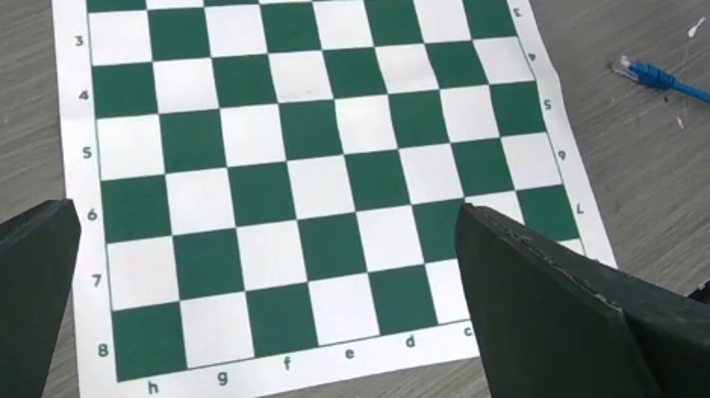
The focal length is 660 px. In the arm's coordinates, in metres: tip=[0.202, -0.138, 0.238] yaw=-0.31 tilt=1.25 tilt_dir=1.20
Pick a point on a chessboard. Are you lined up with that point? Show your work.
Chessboard: at (311, 96)
Going straight down, the gripper lands at: (195, 318)
Offset right in the image ≈ 0.068 m
Offset up in the image ≈ 0.139 m
Image right, in the arm's axes = (cos(yaw), sin(yaw)) = (cos(-0.31), sin(-0.31)) = (0.952, -0.305)
Image up, in the arm's axes = (-sin(yaw), cos(yaw)) = (0.305, 0.952)
Move = offset right · image right + offset up · image up = 0.068 · (0.952, -0.305) + 0.139 · (0.305, 0.952) = (0.107, 0.112) m
Target = tip + move = (0.202, -0.138) + (0.107, 0.112) = (0.309, -0.026) m
Length of the move = √(0.107² + 0.112²) = 0.155 m
Lined up (within 0.02 m)? 0.155 ≥ 0.02, so no
